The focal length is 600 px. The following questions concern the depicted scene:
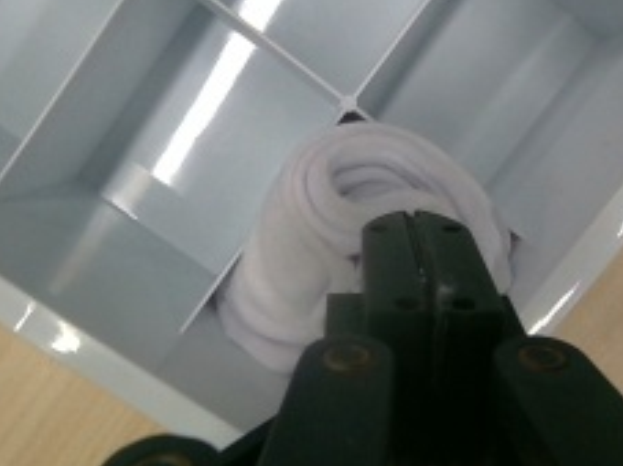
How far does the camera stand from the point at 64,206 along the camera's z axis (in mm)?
180

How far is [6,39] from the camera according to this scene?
0.643 ft

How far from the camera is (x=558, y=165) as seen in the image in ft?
0.530

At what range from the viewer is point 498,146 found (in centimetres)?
20.2

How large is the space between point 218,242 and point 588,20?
0.144 m

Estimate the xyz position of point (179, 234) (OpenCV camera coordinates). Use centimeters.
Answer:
(-4.4, 0.0, 20.7)

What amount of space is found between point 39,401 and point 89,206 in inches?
3.18

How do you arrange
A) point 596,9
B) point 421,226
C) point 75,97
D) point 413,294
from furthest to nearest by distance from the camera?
point 596,9, point 75,97, point 421,226, point 413,294

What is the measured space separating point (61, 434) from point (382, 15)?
187 millimetres

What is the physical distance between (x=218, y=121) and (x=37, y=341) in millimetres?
96

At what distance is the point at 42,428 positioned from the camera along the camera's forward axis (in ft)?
0.734

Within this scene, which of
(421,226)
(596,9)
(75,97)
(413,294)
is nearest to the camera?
(413,294)

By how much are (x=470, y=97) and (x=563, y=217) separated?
0.073 m

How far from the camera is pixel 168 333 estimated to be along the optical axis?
155 millimetres

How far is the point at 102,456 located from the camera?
8.88 inches

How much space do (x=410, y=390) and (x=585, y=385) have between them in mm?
24

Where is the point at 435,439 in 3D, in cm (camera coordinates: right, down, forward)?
(1.7, 2.9, 8.2)

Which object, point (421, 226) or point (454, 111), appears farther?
point (454, 111)

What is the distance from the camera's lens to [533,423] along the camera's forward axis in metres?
0.059

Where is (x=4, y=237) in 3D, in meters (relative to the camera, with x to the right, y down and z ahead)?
(-0.072, 0.001, 0.145)

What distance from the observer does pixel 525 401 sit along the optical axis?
63mm

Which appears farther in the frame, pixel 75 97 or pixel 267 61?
pixel 267 61

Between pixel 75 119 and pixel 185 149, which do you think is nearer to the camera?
pixel 75 119
